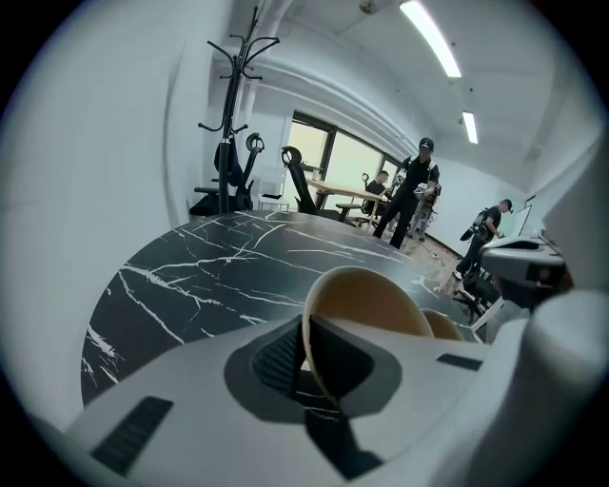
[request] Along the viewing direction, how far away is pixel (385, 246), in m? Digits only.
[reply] 0.496
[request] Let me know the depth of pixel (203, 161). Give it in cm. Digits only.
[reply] 146.3
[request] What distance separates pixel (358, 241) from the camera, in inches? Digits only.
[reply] 19.0
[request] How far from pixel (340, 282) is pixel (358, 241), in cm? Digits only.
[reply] 39.0
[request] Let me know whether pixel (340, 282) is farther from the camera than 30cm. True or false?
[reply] False.
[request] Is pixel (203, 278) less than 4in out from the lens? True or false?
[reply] False.
